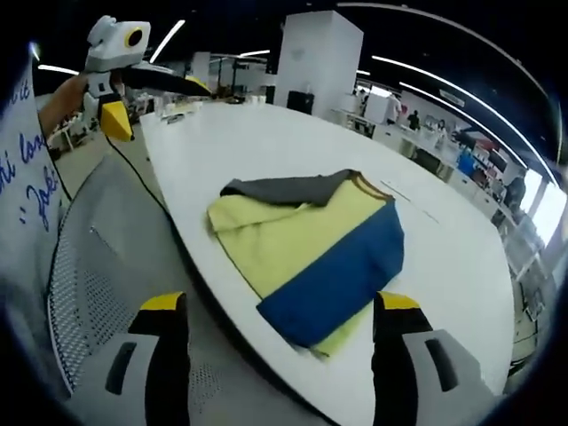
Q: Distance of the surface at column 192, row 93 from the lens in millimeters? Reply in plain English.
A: Estimated at 204 millimetres.
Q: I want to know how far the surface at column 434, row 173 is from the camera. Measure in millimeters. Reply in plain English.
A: It's roughly 2325 millimetres from the lens.
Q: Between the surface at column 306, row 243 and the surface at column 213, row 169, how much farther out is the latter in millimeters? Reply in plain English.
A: About 153 millimetres.
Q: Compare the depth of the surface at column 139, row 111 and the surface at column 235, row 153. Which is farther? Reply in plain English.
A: The surface at column 139, row 111, it's more distant.
